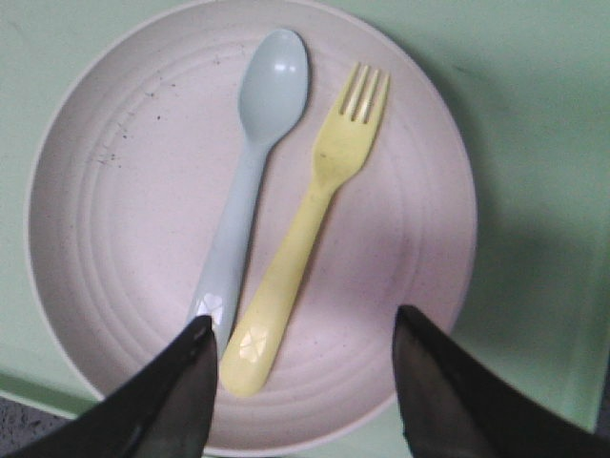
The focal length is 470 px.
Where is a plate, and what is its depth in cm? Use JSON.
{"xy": [136, 162], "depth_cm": 23.5}
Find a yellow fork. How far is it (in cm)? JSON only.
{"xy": [346, 137], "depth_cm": 22.1}
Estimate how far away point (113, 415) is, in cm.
7.2
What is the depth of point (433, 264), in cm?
20.4
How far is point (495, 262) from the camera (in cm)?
21.6
